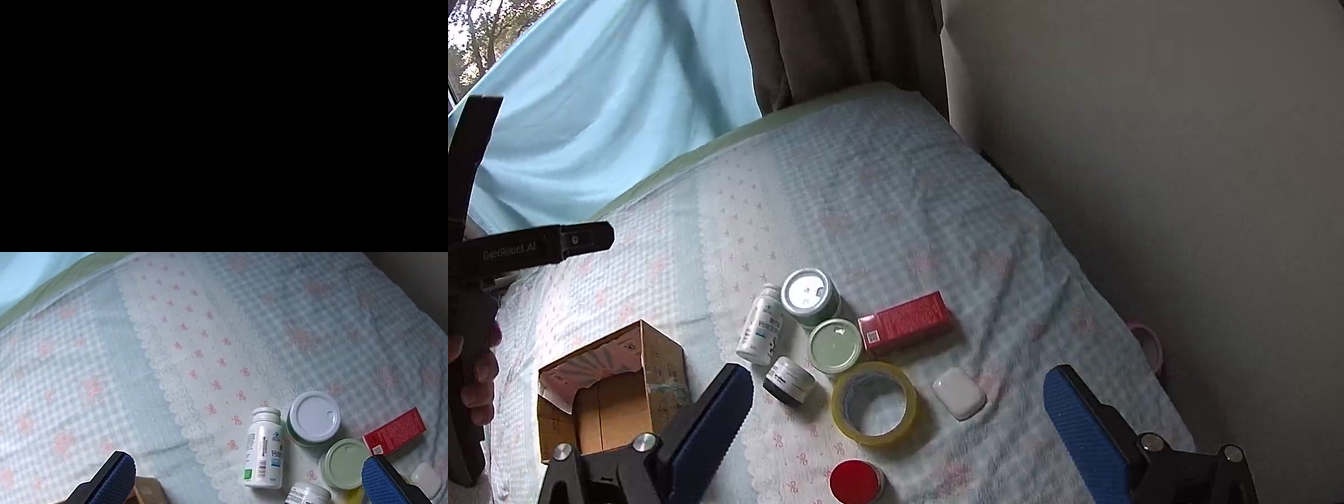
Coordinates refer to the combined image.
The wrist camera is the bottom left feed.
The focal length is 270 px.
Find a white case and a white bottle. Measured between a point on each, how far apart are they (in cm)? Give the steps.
White case: at (427, 478), depth ≈ 33.0 cm
White bottle: at (264, 450), depth ≈ 32.5 cm
Gap across the image ≈ 26.6 cm
Depth gap = 33.0 − 32.5 = 0.5 cm
Total distance = √(gap across the image² + depth gap²) = √(26.6² + 0.5²) = 26.6 cm
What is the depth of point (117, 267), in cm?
49.1
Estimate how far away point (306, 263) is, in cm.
50.4
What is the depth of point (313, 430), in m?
0.330
